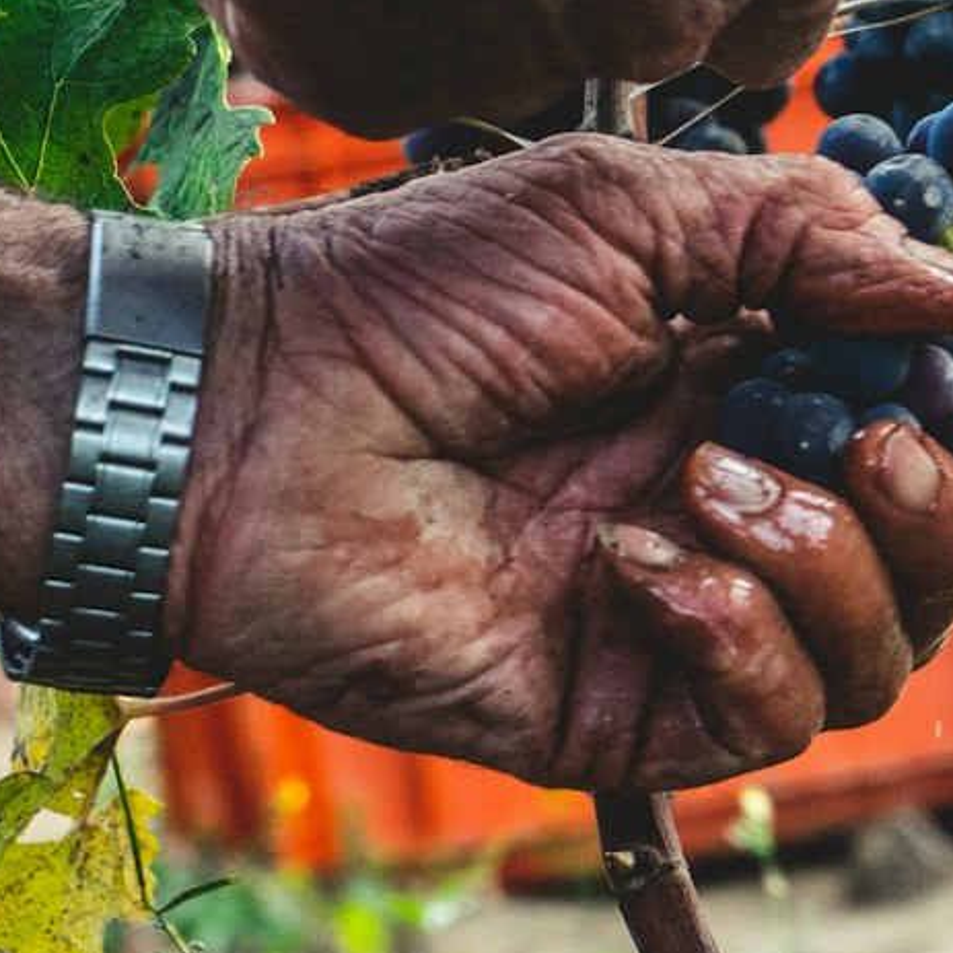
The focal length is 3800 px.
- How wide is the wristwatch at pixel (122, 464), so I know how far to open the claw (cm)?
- Probably around 2 centimetres.
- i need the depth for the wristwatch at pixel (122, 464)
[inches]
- It's 22 inches away.
